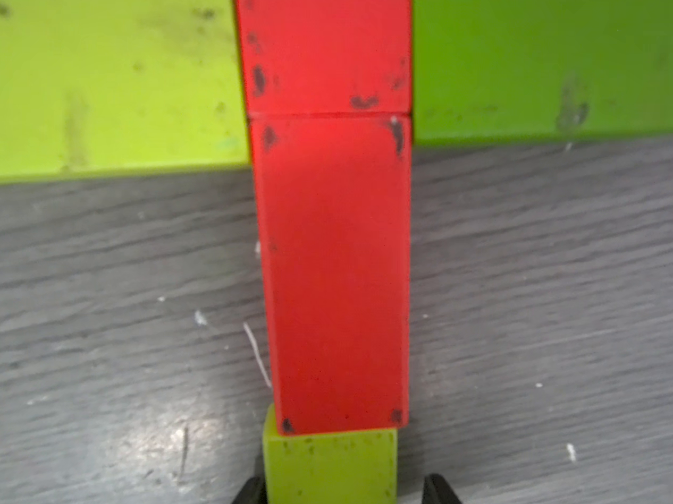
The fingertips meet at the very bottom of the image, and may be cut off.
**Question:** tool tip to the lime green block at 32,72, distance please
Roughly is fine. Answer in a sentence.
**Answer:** The Euclidean distance from the gripper fingertips to the lime green block at 32,72 is 11 centimeters.

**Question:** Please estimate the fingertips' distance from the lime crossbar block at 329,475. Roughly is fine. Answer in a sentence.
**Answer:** Measured at the fingertips, my distance to the lime crossbar block at 329,475 is 2 centimeters.

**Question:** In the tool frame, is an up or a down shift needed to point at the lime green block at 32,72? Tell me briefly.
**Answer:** Move up.

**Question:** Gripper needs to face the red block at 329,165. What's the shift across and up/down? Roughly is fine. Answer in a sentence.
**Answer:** To aim the arm at the red block at 329,165, jog it 0 centimeters left and 8 centimeters up.

